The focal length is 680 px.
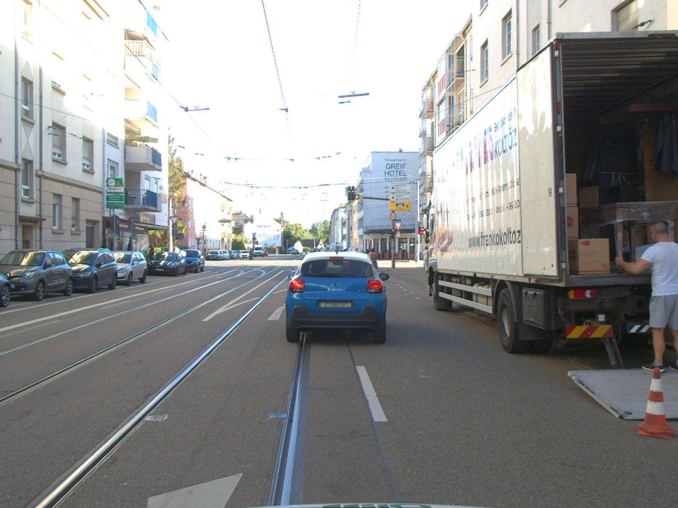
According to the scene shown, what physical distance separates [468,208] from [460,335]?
7.84 feet

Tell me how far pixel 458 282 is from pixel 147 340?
691 centimetres

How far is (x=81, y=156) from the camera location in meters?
36.1

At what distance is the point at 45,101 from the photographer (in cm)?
3145

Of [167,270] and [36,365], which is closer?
[36,365]

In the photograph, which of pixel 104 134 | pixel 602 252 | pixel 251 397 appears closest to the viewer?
pixel 251 397

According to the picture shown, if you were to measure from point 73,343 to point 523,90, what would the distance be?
8098 mm

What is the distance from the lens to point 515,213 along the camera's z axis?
1020 cm

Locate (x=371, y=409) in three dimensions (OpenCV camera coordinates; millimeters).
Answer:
(335, 1501, 6952)

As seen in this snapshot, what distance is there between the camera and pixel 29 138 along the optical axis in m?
29.6

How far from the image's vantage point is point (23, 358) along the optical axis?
9.93 m

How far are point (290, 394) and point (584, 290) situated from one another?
12.3ft

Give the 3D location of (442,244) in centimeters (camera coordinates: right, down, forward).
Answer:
(250, -22, 1652)

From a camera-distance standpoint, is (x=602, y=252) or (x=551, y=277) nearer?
(x=551, y=277)

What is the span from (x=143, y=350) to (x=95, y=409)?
4.08 meters

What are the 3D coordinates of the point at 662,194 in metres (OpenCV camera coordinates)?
(4.87, -0.85, 10.25)

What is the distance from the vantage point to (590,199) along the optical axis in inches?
427

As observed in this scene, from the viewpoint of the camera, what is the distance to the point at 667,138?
9.69 m

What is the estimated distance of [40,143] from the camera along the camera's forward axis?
30.8 metres

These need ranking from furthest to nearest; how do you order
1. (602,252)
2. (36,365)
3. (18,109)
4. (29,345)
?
(18,109) → (29,345) → (602,252) → (36,365)

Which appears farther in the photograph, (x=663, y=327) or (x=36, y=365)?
(x=36, y=365)

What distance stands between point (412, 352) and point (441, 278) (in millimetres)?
7342

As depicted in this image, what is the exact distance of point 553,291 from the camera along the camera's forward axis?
8908 mm
